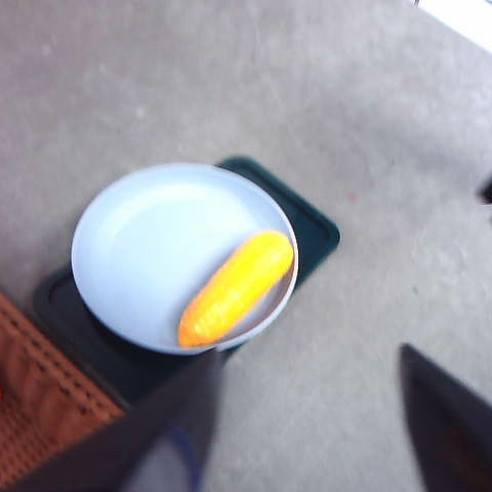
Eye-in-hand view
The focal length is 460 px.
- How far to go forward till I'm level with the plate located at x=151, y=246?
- 323 millimeters from the fingertips.
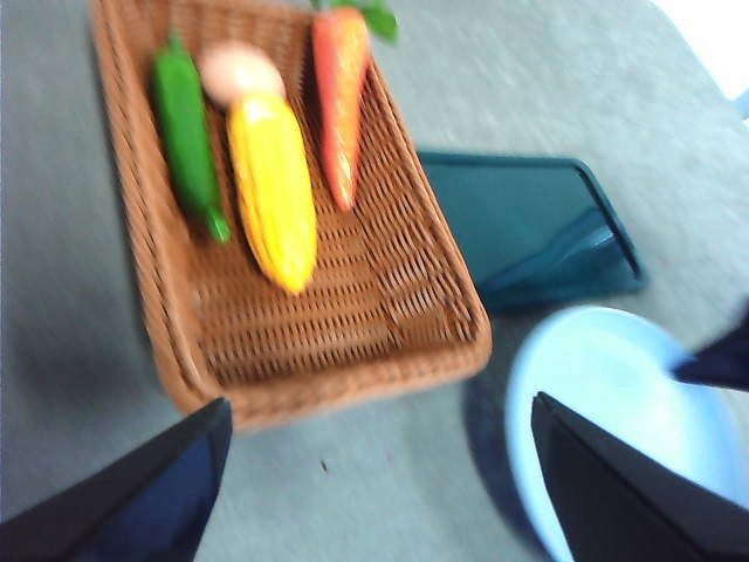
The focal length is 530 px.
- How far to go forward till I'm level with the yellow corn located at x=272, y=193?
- 214 millimeters from the fingertips.
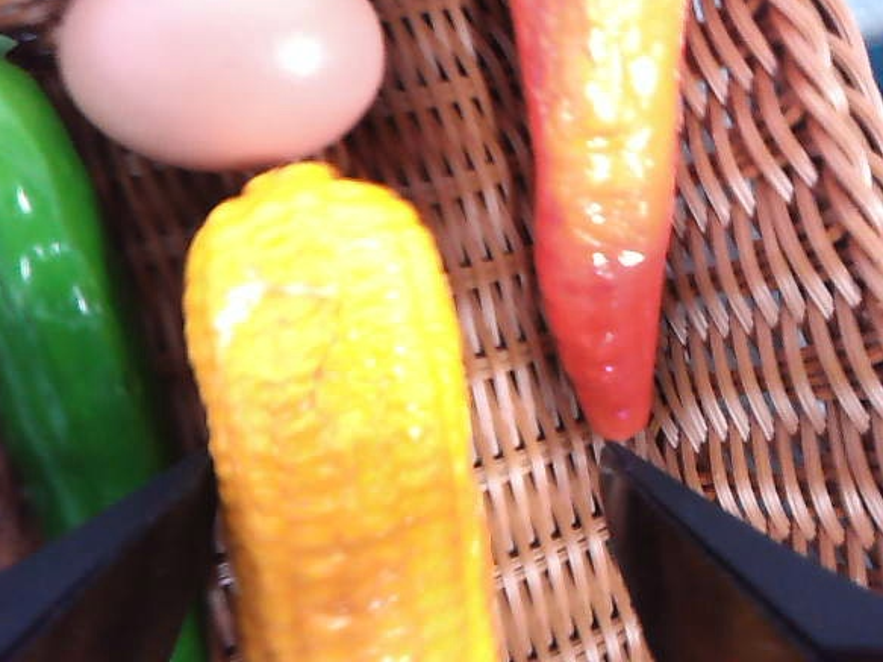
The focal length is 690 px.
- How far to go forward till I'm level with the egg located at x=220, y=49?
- 27 millimeters from the fingertips.
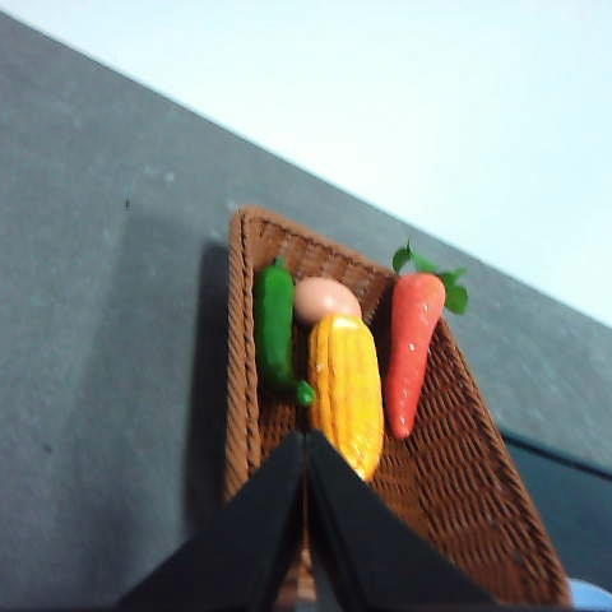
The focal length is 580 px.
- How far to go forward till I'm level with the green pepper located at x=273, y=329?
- 245 millimeters from the fingertips.
